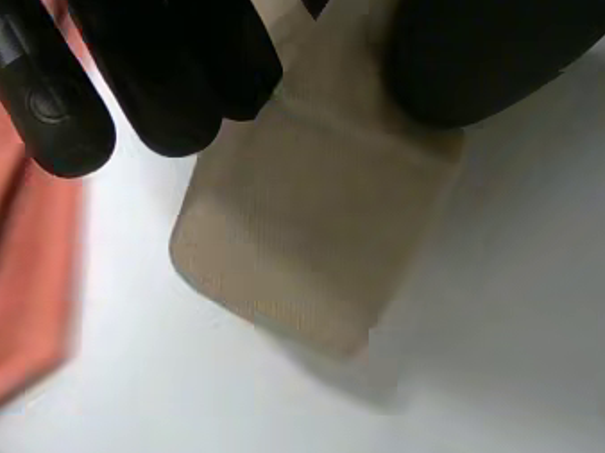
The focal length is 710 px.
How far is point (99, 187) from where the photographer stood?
23.3cm

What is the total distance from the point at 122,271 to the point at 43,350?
0.115ft

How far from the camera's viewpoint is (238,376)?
0.162 metres

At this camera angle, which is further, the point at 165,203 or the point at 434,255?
the point at 165,203

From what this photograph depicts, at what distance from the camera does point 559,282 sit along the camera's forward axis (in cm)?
12.3

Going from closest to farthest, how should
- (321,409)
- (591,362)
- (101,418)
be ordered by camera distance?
(591,362)
(321,409)
(101,418)

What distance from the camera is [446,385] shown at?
0.129 meters

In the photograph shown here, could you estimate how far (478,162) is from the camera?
13.9 centimetres

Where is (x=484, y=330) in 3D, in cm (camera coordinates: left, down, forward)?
(-3.2, 1.8, 12.8)

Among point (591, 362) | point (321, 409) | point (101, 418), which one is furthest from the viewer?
point (101, 418)

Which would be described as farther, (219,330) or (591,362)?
(219,330)

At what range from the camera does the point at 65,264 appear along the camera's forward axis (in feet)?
0.743

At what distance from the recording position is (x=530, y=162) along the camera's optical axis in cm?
13.3

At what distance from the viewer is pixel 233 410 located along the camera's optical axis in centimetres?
15.9

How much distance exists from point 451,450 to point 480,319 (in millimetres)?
23

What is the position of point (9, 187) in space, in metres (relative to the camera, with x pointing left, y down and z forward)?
(0.111, -0.015, 0.260)

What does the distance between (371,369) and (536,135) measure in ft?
0.180

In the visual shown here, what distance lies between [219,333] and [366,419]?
48 mm

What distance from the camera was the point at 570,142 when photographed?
13.1cm

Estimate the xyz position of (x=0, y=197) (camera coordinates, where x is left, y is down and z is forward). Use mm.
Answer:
(114, -11, 259)
